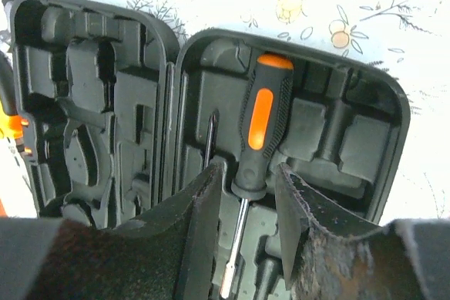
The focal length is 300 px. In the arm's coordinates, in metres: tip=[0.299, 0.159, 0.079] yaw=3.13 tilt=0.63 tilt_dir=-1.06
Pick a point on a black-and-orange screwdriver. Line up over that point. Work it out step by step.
Black-and-orange screwdriver: at (267, 97)
Where the gripper would land: (273, 139)
Gap right in the picture: about -0.002 m
Gap up in the picture: about 0.027 m
Picture right, in the arm's axes = (cos(yaw), sin(yaw)) = (cos(3.13), sin(3.13)) = (-1.000, 0.012)
Picture up, in the arm's axes = (-sin(yaw), cos(yaw)) = (-0.012, -1.000)
Move = gap right * picture right + gap up * picture up = -0.002 * (-1.000, 0.012) + 0.027 * (-0.012, -1.000) = (0.002, -0.027) m
New position = tip + move = (0.299, 0.159) + (0.002, -0.027) = (0.301, 0.132) m
Length of the move = sqrt(0.002^2 + (-0.027)^2) = 0.027 m
Already lined up (within 0.02 m)? 0.027 >= 0.02, so no
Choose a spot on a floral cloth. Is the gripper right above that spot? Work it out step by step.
Floral cloth: at (404, 8)
Where the gripper would land: (273, 139)
Gap right in the picture: about 0.067 m
Gap up in the picture: about 0.076 m
Picture right, in the arm's axes = (cos(yaw), sin(yaw)) = (cos(3.13), sin(3.13)) = (-1.000, 0.012)
Picture up, in the arm's axes = (-sin(yaw), cos(yaw)) = (-0.012, -1.000)
Move = gap right * picture right + gap up * picture up = 0.067 * (-1.000, 0.012) + 0.076 * (-0.012, -1.000) = (-0.068, -0.075) m
New position = tip + move = (0.299, 0.159) + (-0.068, -0.075) = (0.231, 0.084) m
Length of the move = sqrt((-0.068)^2 + (-0.075)^2) = 0.101 m
Lined up (within 0.02 m)? 0.101 >= 0.02, so no
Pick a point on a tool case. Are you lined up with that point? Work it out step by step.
Tool case: at (117, 104)
Where the gripper would land: (273, 139)
Gap right in the picture: about -0.123 m
Gap up in the picture: about 0.012 m
Picture right, in the arm's axes = (cos(yaw), sin(yaw)) = (cos(3.13), sin(3.13)) = (-1.000, 0.012)
Picture up, in the arm's axes = (-sin(yaw), cos(yaw)) = (-0.012, -1.000)
Move = gap right * picture right + gap up * picture up = -0.123 * (-1.000, 0.012) + 0.012 * (-0.012, -1.000) = (0.123, -0.013) m
New position = tip + move = (0.299, 0.159) + (0.123, -0.013) = (0.422, 0.146) m
Length of the move = sqrt(0.123^2 + (-0.013)^2) = 0.124 m
Lined up (within 0.02 m)? 0.124 >= 0.02, so no
